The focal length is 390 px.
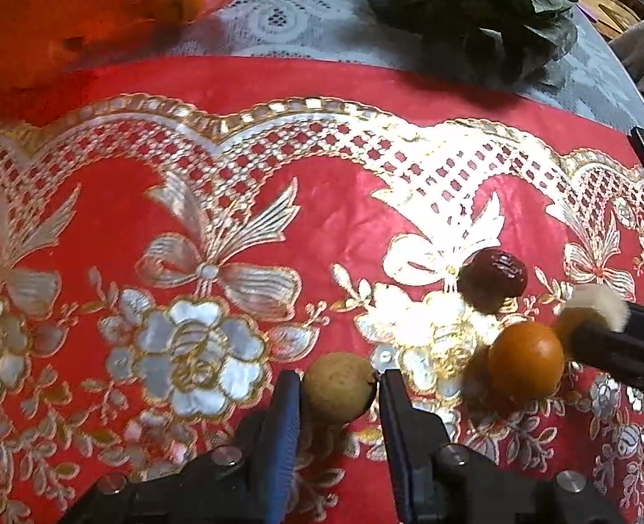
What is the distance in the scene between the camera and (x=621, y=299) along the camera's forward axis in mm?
134

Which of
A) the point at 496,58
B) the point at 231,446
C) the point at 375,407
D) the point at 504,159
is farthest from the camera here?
the point at 496,58

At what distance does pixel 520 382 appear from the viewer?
0.430 feet

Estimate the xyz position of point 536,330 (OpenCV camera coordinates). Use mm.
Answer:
(86, 27, 136)

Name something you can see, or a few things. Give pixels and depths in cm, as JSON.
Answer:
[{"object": "small tan round fruit", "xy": [337, 397], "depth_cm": 11.1}, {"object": "dark red date", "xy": [491, 279], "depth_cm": 15.9}]

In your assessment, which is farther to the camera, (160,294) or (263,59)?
(263,59)

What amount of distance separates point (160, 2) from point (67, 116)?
0.09m

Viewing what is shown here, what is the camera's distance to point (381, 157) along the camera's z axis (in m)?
0.19

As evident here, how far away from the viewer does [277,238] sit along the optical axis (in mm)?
164

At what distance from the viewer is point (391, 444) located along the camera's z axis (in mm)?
89

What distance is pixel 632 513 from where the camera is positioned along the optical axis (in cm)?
13.3

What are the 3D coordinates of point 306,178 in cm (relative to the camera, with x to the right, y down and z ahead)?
(-0.7, -3.9, 17.8)

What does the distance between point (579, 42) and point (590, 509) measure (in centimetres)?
47.9

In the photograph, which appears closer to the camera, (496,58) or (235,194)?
(235,194)

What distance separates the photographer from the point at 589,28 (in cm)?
35.4

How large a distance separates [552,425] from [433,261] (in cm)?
10.1

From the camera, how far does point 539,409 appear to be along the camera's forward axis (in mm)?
152

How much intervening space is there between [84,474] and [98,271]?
0.09 m
